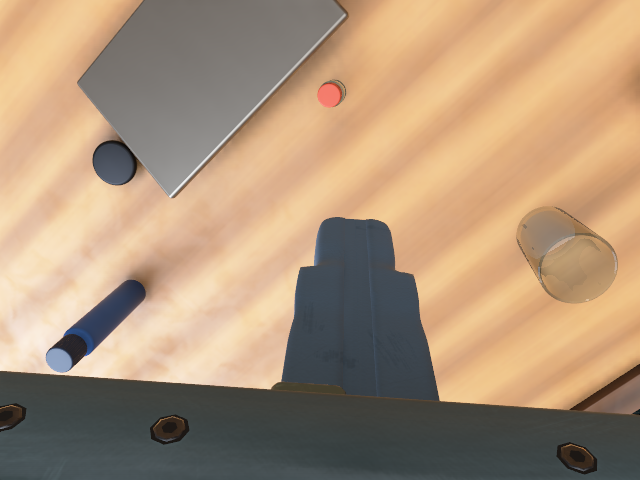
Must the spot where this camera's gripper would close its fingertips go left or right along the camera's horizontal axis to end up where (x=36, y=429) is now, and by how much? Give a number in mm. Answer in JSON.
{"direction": "left", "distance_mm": 44}

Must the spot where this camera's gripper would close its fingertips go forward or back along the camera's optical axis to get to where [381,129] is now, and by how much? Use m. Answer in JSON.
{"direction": "forward", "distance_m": 0.304}

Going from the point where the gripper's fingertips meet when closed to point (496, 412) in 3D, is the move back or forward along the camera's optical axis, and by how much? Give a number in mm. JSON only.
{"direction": "back", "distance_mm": 89}

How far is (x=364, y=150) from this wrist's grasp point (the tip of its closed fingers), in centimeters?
32.2

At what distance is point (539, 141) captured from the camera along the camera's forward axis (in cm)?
45.6

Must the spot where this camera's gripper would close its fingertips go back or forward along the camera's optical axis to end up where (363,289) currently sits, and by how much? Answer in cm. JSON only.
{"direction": "back", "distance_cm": 3.8}

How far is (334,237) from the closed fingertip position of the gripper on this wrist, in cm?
1.9

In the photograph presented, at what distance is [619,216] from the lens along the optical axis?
467 mm

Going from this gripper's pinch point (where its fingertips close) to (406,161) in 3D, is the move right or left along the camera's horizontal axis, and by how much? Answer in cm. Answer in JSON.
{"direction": "right", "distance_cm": 6.4}

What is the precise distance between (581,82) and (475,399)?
299 millimetres

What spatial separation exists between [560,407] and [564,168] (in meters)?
0.230

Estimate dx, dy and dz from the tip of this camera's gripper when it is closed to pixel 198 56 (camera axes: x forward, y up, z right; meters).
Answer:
(0.267, 0.144, -0.103)

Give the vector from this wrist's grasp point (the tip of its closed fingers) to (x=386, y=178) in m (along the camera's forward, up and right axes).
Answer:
(0.316, 0.055, 0.048)

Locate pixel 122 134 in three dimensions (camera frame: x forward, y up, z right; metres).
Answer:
(0.457, 0.087, -0.162)

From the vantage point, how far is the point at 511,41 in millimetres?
435

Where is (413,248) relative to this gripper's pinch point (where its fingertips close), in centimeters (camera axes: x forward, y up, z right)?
(33.3, -0.5, 7.4)

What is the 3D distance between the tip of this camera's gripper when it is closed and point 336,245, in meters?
0.022

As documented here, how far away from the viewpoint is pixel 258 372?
55.4 cm

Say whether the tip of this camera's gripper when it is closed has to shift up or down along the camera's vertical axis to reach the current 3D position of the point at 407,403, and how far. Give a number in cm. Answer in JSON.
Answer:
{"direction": "down", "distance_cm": 2.0}

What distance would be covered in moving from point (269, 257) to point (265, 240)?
0.055 ft
